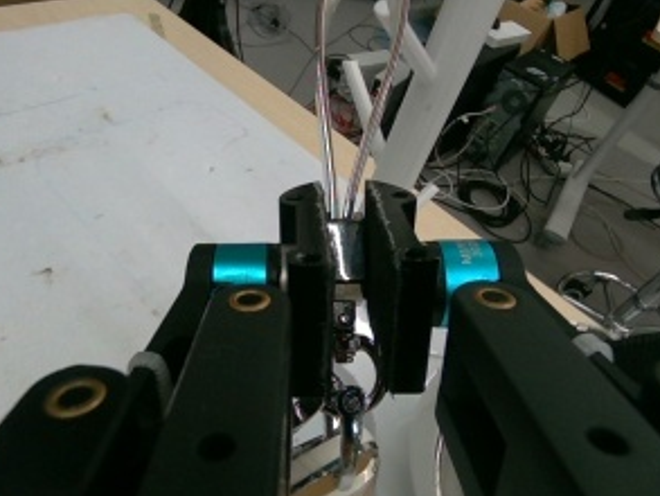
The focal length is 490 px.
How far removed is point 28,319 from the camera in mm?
276

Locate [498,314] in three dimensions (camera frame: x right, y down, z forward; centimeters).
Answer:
(2.4, 1.0, 7.2)

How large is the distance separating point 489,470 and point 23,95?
1.570 feet

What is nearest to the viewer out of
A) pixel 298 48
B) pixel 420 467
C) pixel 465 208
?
pixel 420 467

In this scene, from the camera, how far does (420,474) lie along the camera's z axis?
218mm

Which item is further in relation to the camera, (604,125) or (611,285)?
(604,125)

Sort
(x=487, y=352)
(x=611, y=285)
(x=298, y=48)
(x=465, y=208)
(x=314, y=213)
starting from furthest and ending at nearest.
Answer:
(x=298, y=48) > (x=465, y=208) > (x=611, y=285) > (x=314, y=213) > (x=487, y=352)

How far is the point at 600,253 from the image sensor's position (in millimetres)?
1591

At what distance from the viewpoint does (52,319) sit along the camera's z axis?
280 millimetres

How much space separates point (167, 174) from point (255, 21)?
80.59 inches

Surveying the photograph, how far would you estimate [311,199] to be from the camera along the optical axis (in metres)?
0.114

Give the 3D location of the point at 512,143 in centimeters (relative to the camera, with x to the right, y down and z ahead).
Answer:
(61.7, -35.6, 169.7)

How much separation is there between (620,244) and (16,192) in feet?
5.810

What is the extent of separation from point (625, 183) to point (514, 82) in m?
0.721

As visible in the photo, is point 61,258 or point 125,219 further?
point 125,219

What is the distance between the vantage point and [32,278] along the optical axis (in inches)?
11.61

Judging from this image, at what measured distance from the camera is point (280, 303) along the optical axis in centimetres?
7.4

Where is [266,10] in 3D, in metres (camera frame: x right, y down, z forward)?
(-0.300, -1.125, 2.304)

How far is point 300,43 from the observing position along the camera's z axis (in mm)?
2137

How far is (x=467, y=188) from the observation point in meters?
1.632

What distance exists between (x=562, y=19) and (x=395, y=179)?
241.3 cm

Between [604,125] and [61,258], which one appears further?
[604,125]

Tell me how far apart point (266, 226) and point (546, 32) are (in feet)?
7.310
